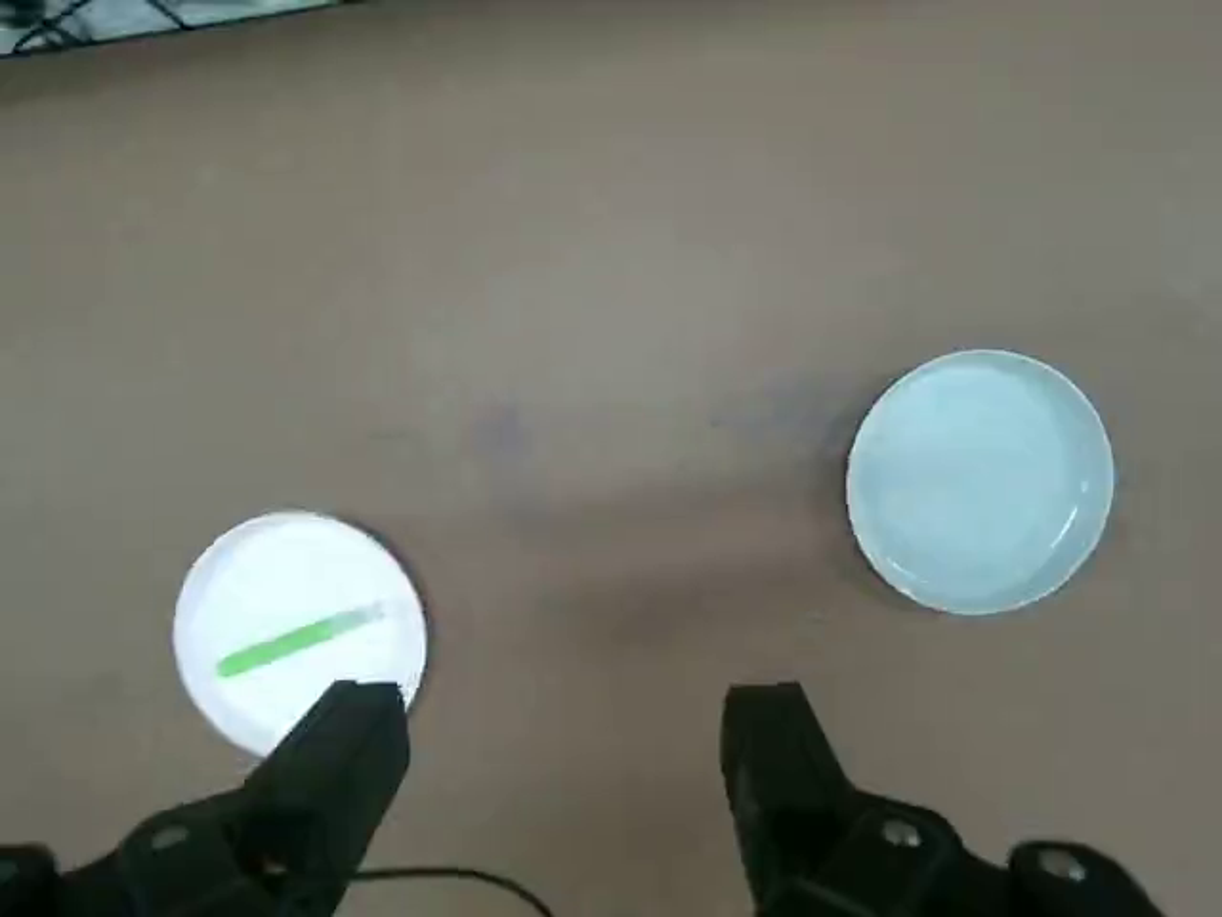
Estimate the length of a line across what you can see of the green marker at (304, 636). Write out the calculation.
Physical size ≈ 13.1 cm
Opposite edges: (218, 669), (379, 609)
Apparent size = √((379 - 218)² + (669 - 609)²) = 172 px
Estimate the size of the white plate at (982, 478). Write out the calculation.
Physical size ≈ 18.5 cm
Opposite edges: (981, 350), (981, 614)
Apparent size = 614 - 350 = 264 px
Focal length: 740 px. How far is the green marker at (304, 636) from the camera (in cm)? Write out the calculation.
Depth = focal length × physical size / apparent size = 740 × 13.1 / 172 = 56.4 cm
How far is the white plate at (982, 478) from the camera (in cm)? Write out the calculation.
Depth = focal length × physical size / apparent size = 740 × 18.5 / 264 = 51.9 cm
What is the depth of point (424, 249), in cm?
52.4
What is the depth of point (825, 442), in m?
0.53
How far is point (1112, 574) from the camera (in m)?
0.53
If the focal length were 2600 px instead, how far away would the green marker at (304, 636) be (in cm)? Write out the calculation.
Depth = focal length × physical size / apparent size = 2600 × 13.1 / 172 = 198.0 cm
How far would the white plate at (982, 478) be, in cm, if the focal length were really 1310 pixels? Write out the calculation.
Depth = focal length × physical size / apparent size = 1310 × 18.5 / 264 = 91.8 cm
